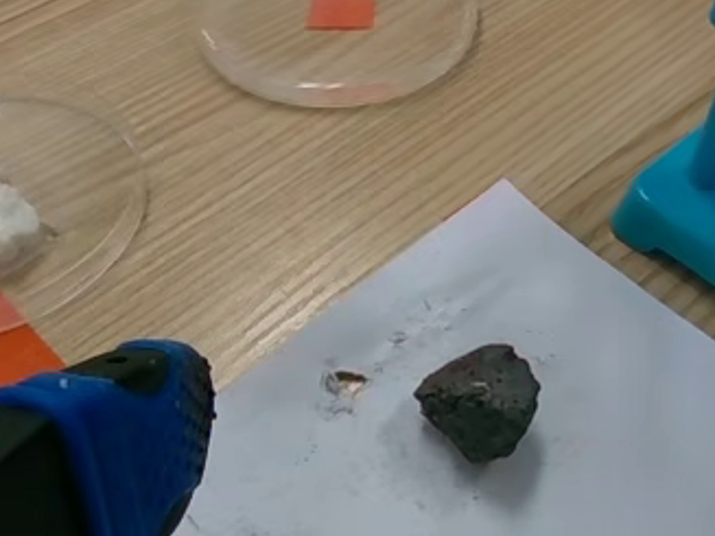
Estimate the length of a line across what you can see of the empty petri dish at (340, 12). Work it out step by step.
Real size: about 9.1 cm
Opposite edges: (195, 16), (477, 16)
Size in the image = 477 - 195 = 282 px
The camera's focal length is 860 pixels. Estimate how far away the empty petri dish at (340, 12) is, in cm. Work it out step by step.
Depth = focal length * real size / size in the image = 860 * 9.1 / 282 = 27.8 cm
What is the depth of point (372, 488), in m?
0.185
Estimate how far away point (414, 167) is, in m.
0.242
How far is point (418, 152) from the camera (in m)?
0.245
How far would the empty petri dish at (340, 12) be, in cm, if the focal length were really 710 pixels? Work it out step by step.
Depth = focal length * real size / size in the image = 710 * 9.1 / 282 = 22.9 cm
